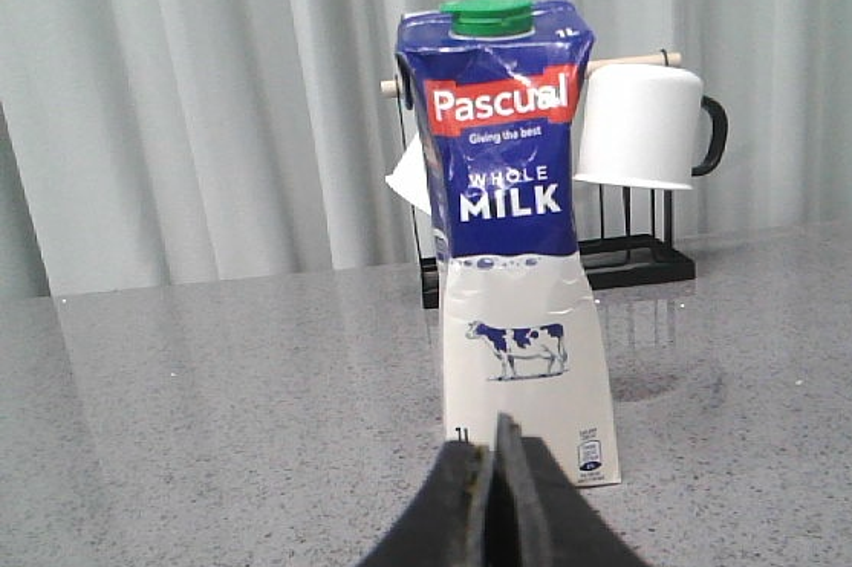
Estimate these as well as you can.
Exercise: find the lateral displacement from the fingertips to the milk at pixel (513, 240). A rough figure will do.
Best guess: 1cm to the right.
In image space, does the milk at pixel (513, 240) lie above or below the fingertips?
In the picture, the milk at pixel (513, 240) is above the fingertips.
